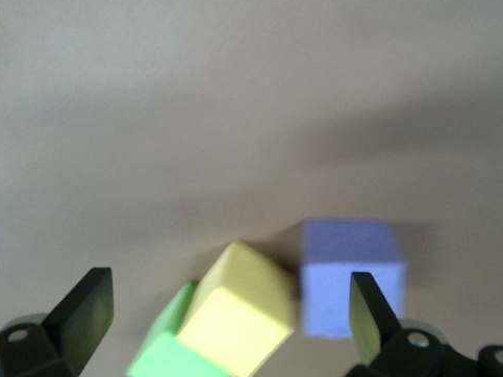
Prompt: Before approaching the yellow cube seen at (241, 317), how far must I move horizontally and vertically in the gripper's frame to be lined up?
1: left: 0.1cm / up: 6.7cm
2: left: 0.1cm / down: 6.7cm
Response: 2

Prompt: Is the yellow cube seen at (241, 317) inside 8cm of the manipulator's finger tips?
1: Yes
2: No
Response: 2

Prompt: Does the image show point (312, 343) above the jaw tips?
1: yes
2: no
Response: 2

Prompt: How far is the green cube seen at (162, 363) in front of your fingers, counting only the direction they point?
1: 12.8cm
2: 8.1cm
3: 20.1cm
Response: 1

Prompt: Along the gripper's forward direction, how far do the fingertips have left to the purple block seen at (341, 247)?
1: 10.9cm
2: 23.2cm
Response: 1

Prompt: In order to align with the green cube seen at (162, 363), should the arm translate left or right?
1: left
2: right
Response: 1

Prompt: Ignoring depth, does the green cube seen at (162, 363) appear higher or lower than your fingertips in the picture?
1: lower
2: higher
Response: 1

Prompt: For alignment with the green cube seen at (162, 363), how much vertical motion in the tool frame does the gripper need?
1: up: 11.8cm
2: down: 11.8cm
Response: 2

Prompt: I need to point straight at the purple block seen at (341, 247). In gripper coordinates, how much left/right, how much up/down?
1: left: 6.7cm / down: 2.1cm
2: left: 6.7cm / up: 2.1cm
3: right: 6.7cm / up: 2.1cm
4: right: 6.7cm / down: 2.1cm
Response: 4

